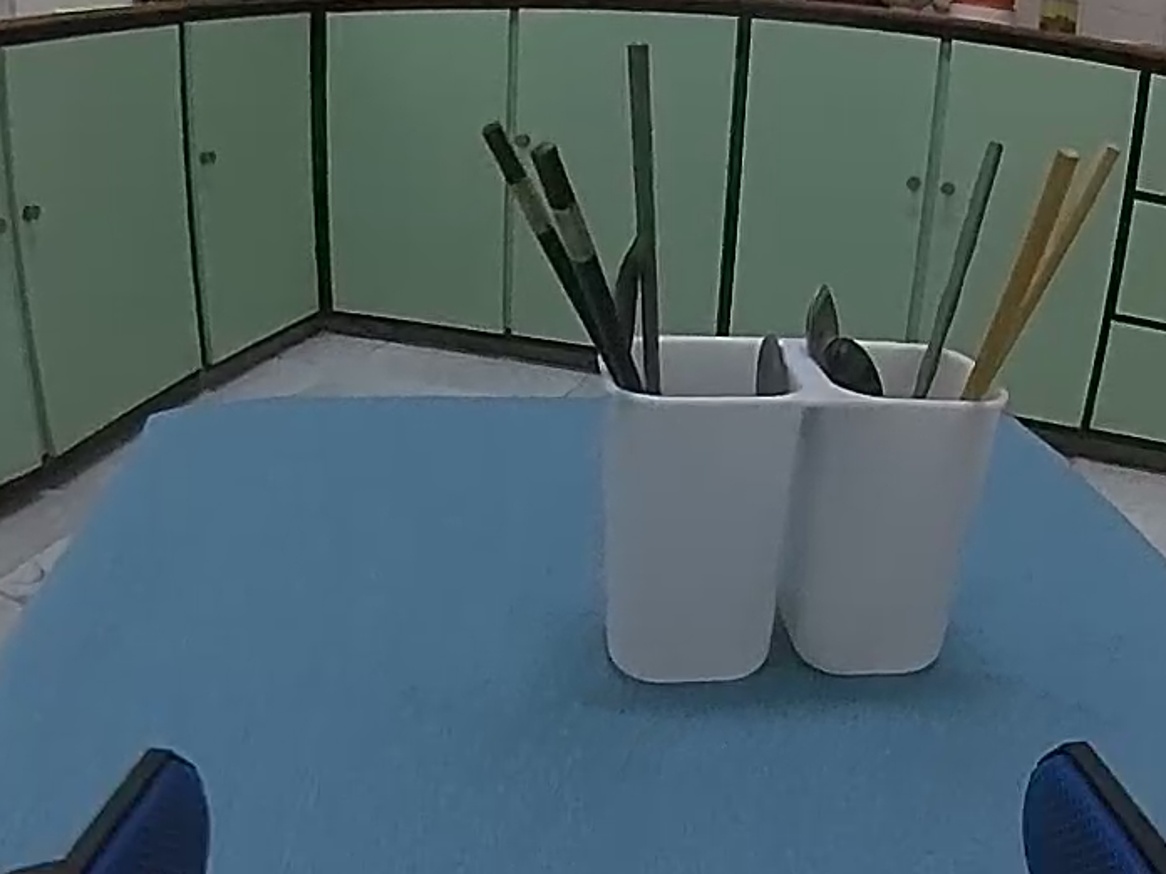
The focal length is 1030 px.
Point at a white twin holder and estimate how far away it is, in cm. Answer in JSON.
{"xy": [815, 504], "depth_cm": 38.0}
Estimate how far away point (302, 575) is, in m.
0.46
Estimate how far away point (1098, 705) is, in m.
0.39
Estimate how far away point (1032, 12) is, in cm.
193.5
